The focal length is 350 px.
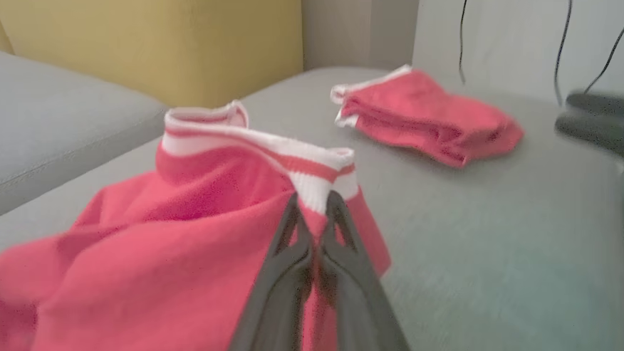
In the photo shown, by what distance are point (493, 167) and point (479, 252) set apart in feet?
0.425

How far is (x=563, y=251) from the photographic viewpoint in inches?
10.69

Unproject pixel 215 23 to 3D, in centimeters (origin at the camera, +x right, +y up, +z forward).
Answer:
(-16.8, 26.6, 60.3)

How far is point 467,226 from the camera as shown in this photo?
0.282 metres

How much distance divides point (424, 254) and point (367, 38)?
1.960 feet

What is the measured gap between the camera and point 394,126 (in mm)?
347

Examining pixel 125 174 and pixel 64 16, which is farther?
pixel 64 16

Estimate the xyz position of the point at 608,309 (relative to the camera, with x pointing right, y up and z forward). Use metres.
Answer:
(0.211, -0.096, 0.239)

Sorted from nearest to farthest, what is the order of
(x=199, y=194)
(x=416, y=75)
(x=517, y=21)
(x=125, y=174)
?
(x=199, y=194) < (x=125, y=174) < (x=416, y=75) < (x=517, y=21)

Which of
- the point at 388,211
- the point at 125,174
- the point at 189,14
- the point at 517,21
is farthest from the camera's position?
the point at 517,21

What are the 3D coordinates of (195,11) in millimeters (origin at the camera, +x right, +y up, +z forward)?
(-196, 277, 579)

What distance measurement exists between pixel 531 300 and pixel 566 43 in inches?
26.72

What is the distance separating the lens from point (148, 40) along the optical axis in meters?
0.645

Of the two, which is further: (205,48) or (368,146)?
(205,48)

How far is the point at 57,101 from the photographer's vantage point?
0.590 meters

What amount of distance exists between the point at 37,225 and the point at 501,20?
2.956ft

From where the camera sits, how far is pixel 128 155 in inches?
15.70

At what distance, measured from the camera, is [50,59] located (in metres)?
1.001

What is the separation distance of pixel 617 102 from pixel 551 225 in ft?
0.479

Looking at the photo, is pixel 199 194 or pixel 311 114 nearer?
pixel 199 194

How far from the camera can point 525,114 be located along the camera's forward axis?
46.8 centimetres

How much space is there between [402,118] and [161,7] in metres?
0.486

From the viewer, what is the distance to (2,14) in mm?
1135
